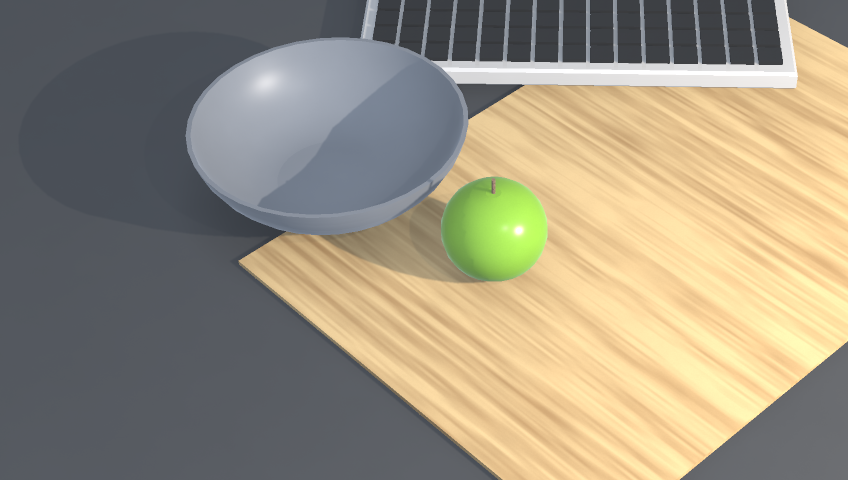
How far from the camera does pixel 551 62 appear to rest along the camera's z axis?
3.638ft

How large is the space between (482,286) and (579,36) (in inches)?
9.36

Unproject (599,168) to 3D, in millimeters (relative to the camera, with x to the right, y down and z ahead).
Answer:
(114, -46, 1048)

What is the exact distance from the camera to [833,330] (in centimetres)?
93.7

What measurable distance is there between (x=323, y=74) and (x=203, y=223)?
0.136 metres

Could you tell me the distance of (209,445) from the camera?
897 mm

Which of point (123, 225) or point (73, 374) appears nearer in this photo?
point (73, 374)

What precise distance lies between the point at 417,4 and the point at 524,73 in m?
0.107

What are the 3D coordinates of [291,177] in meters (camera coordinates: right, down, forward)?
(-0.086, -0.041, 1.048)

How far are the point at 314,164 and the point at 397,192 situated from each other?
2.48 inches

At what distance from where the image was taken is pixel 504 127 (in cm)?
108.2

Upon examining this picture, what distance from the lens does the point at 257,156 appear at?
105.8cm

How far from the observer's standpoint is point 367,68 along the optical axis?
108.1 cm

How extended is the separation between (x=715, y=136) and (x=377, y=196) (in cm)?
22.9

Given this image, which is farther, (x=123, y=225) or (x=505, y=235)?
(x=123, y=225)

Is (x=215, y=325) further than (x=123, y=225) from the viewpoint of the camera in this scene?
No

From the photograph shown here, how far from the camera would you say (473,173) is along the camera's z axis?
3.443 ft

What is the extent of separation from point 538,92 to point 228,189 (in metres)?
0.232

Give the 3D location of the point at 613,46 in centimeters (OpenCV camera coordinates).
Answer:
(13.1, -13.3, 111.4)

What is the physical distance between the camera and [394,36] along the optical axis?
3.716 ft

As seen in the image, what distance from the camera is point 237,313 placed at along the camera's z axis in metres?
0.970
